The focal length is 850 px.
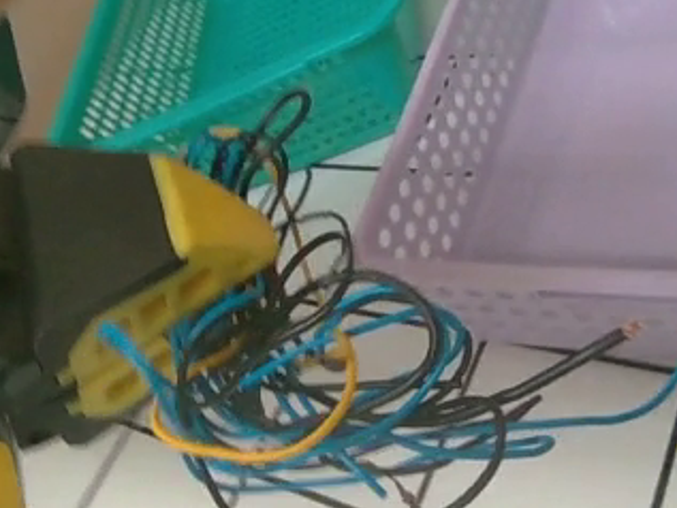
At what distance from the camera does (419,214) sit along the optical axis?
1.398ft

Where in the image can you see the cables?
[342, 376]

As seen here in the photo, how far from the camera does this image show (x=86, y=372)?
0.198 m

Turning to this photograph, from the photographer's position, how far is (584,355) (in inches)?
13.78

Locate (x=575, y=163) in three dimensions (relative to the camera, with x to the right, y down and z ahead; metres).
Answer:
(0.129, -0.050, 0.456)

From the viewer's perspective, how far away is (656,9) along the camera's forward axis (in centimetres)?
49.1

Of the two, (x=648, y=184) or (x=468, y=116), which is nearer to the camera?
(x=648, y=184)

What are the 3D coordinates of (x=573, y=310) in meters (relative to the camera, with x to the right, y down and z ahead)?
(0.096, 0.023, 0.348)

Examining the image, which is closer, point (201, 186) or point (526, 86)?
point (201, 186)

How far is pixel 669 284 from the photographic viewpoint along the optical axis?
297 mm

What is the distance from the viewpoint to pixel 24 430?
0.201 m

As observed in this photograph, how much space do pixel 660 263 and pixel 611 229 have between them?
3.3 cm

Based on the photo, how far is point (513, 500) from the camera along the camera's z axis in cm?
36.9

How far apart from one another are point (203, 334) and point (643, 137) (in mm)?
312

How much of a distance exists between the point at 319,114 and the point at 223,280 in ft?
1.040

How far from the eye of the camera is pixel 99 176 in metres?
0.209

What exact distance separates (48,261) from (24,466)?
39.3 centimetres

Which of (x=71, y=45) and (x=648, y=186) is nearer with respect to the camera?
(x=648, y=186)
